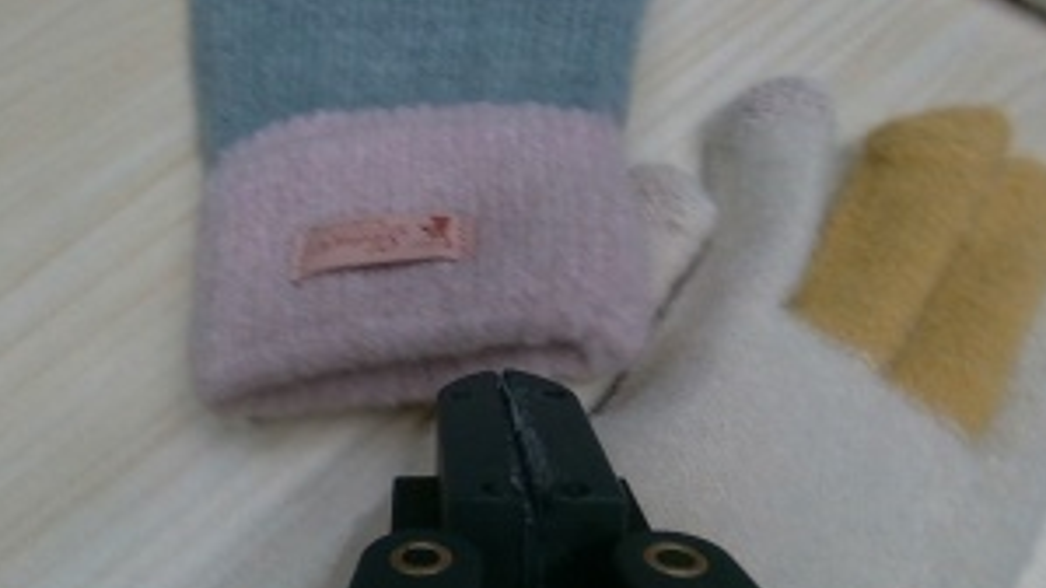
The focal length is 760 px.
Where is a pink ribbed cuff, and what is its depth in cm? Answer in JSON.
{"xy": [512, 295], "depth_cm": 12.2}
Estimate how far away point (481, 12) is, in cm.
16.0
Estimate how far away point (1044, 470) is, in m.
0.127
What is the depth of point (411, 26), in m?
0.158
